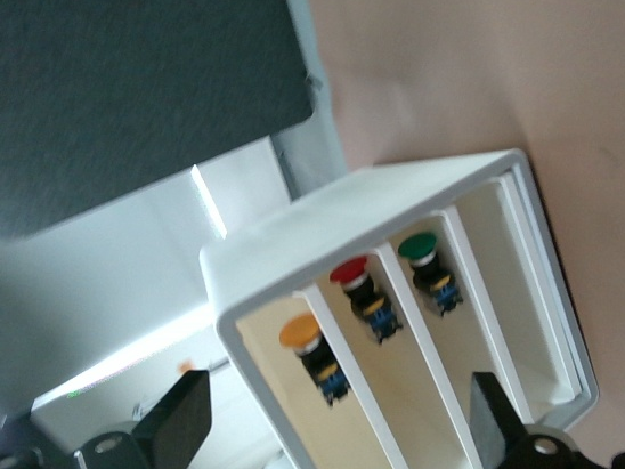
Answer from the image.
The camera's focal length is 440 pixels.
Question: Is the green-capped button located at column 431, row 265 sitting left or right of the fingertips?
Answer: right

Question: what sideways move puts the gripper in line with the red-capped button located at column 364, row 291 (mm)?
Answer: right 6 mm

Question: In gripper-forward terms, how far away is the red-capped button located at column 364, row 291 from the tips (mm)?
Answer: 240 mm

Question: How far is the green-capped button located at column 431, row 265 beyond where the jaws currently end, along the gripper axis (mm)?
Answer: 252 mm

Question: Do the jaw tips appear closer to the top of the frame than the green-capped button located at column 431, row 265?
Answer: no

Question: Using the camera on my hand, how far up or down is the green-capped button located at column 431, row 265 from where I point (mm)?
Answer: up 6 mm

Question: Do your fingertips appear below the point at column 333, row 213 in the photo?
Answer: yes

